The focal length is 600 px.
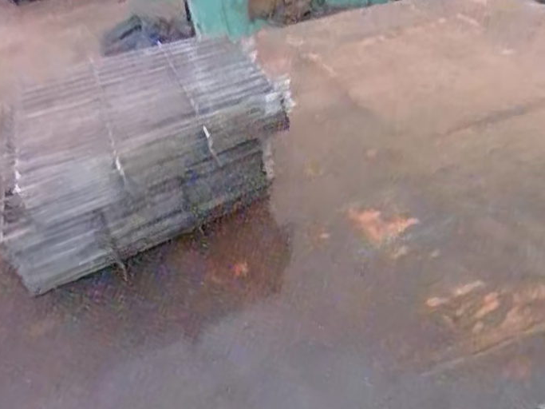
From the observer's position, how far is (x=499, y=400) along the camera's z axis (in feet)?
1.873

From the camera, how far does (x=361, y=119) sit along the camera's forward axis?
1.058 metres

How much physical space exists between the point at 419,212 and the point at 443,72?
0.486m

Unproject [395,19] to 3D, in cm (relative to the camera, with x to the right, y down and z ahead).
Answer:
(25.1, -37.8, 122.0)

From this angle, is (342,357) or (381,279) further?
(381,279)

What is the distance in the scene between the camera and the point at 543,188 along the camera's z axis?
85.6 cm

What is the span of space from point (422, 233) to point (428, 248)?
2.5 cm

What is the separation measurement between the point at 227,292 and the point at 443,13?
892 millimetres

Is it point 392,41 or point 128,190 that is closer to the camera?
point 128,190

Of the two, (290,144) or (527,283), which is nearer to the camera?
(527,283)

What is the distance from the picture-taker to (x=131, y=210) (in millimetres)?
765

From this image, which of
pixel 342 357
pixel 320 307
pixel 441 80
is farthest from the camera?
pixel 441 80

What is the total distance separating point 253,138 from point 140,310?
0.863ft

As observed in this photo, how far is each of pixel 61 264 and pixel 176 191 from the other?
0.170m

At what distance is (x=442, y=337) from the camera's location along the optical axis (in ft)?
2.119

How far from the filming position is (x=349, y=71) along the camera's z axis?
120.6 cm

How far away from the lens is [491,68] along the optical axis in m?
1.137

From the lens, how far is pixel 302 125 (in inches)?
40.03

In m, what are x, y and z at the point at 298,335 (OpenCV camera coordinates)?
(0.030, 0.151, 0.694)

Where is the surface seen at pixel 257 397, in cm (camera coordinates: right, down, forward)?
(-1.6, 20.1, 62.7)

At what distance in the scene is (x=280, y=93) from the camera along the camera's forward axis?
813 mm

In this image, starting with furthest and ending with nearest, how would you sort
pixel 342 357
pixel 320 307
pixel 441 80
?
pixel 441 80 > pixel 320 307 > pixel 342 357

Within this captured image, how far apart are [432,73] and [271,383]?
79.0 centimetres
